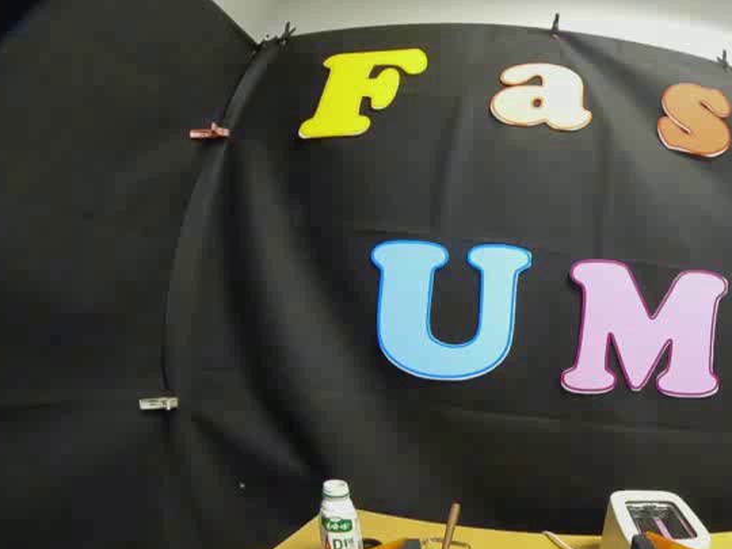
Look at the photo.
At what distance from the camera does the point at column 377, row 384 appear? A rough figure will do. Roughly 0.92 m from the viewpoint.
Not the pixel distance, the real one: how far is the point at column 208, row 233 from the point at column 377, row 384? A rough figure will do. roughly 0.64 m
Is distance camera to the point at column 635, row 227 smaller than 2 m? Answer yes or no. Yes.
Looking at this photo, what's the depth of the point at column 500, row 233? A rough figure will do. Roughly 0.90 m.
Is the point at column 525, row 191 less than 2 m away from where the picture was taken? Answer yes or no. Yes.
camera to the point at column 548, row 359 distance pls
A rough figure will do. About 0.82 m.
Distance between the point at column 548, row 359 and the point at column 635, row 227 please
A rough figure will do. Somewhere around 0.39 m.
